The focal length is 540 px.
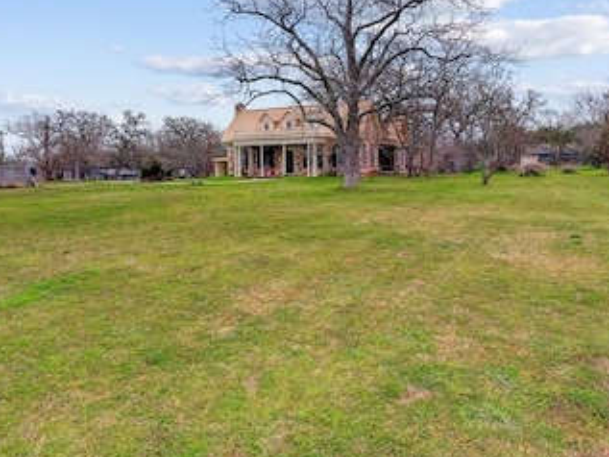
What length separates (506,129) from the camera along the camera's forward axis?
124 ft

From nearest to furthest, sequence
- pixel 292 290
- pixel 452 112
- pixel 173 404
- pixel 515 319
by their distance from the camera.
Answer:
pixel 173 404
pixel 515 319
pixel 292 290
pixel 452 112

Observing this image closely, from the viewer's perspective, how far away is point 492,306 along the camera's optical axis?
201 inches

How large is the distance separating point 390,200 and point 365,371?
13.0m

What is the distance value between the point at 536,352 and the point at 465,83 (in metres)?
32.3

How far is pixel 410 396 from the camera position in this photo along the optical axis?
3.28 meters

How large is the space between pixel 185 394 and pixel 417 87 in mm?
21995

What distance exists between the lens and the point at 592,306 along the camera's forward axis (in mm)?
5089

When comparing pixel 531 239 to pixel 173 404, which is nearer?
pixel 173 404

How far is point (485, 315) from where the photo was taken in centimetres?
482

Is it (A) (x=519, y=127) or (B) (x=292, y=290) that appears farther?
(A) (x=519, y=127)

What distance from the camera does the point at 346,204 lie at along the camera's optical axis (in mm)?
15069

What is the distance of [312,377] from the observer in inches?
139

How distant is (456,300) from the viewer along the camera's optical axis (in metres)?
5.31

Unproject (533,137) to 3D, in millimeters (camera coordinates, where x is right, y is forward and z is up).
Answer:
(20907, 49277, 8594)

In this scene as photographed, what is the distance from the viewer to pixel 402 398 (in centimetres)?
326

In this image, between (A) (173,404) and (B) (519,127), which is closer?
(A) (173,404)

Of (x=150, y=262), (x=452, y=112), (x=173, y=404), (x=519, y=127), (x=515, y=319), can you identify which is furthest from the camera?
(x=519, y=127)

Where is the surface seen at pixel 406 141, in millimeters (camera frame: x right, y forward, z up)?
(7584, 39880, 6707)

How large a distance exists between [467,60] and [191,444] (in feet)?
67.7

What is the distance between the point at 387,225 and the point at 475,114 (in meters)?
27.6

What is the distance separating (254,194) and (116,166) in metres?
31.0

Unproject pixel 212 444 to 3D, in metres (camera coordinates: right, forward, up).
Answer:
(-0.46, 2.74, -1.04)
